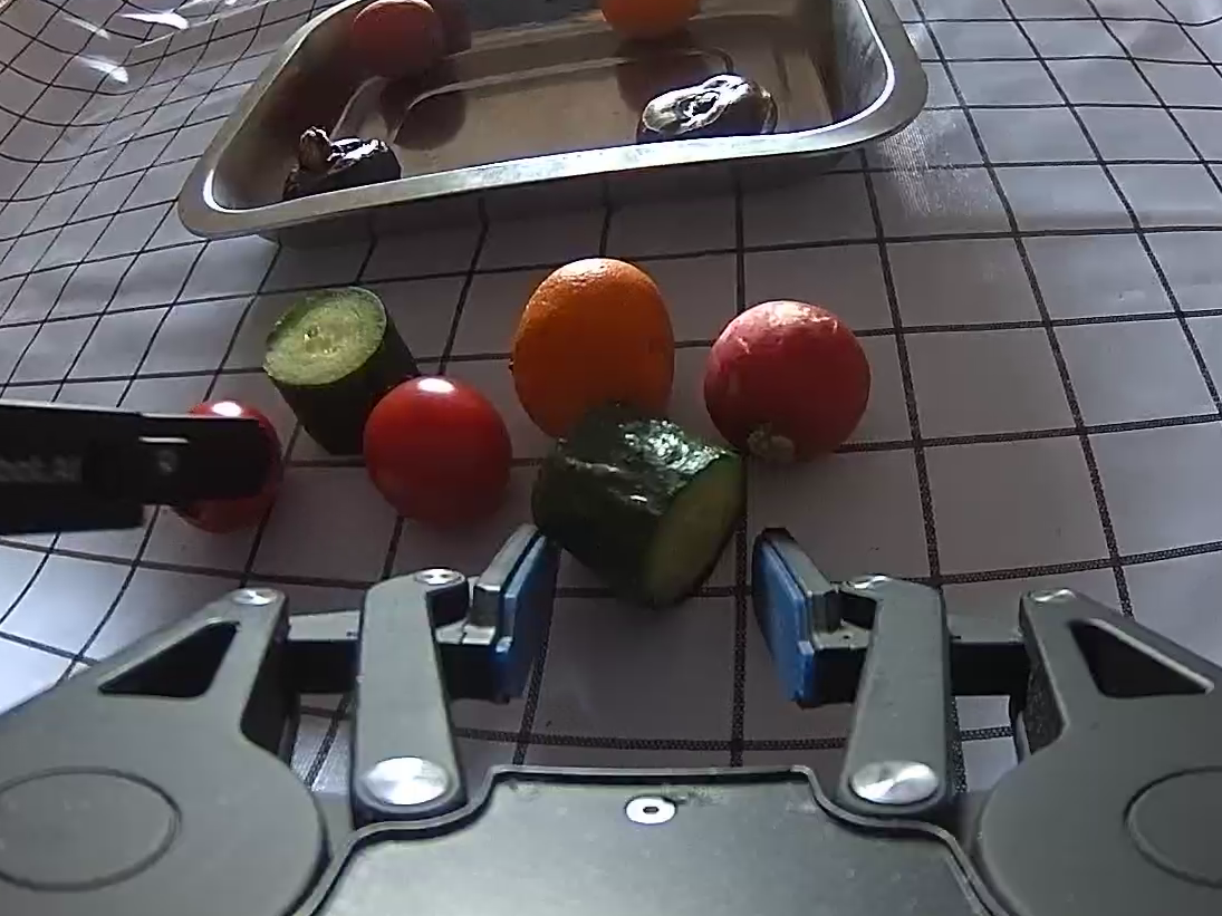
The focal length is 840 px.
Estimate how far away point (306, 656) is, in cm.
8.3
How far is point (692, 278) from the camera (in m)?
0.235
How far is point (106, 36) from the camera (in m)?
0.472
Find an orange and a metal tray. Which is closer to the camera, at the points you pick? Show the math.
Orange: pixel (593, 336), depth ≈ 17.6 cm
Metal tray: pixel (531, 119), depth ≈ 31.1 cm
Depths: 17.6 < 31.1
Closer to the camera: orange
